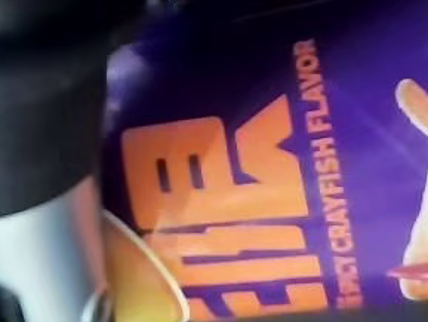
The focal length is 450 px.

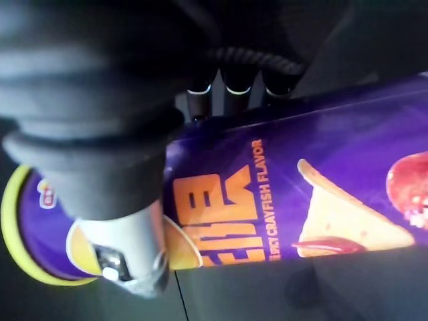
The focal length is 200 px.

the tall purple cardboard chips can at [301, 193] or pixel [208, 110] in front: The tall purple cardboard chips can at [301, 193]
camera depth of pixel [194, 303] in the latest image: 250 mm
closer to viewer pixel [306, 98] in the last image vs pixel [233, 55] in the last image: Pixel [233, 55] in the last image
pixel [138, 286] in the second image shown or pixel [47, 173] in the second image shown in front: Pixel [47, 173] in the second image shown
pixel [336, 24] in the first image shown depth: 80 mm
